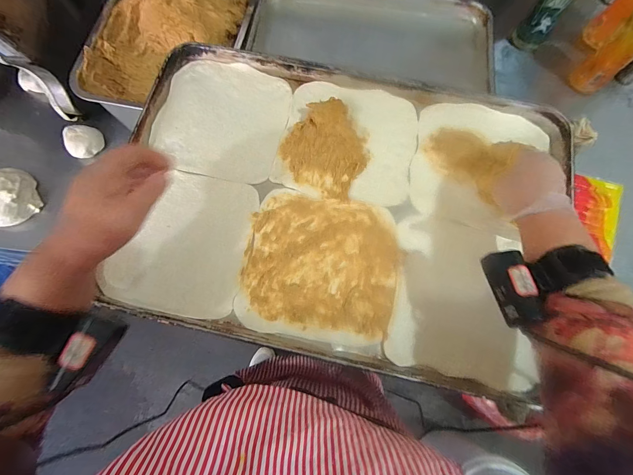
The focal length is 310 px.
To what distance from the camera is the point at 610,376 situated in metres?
0.23

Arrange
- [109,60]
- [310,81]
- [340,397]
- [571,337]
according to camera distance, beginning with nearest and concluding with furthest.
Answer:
[571,337] < [340,397] < [310,81] < [109,60]

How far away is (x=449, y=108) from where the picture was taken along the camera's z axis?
0.46 metres

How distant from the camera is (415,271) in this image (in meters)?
0.40

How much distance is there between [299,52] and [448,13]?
0.27m

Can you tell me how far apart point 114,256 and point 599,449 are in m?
0.52

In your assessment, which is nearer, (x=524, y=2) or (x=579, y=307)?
(x=579, y=307)

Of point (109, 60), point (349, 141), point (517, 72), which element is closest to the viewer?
point (349, 141)

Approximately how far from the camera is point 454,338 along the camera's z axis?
15.18 inches

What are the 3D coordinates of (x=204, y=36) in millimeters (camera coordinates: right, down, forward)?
(-190, -343, 524)

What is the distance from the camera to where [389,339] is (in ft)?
1.24

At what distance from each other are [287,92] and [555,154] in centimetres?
40.4

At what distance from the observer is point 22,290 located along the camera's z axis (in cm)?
24.9

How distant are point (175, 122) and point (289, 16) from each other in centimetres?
28.9

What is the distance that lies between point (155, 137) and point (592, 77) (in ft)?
2.84

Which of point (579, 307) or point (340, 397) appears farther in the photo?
point (340, 397)

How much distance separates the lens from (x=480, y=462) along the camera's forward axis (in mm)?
910

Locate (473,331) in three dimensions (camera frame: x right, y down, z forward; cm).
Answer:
(19.7, 11.8, 38.7)

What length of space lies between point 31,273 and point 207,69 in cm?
38.7

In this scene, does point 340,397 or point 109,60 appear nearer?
point 340,397

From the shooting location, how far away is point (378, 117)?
468mm

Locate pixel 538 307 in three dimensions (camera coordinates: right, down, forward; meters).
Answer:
(0.196, 0.062, 0.272)

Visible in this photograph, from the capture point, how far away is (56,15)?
55.2 cm
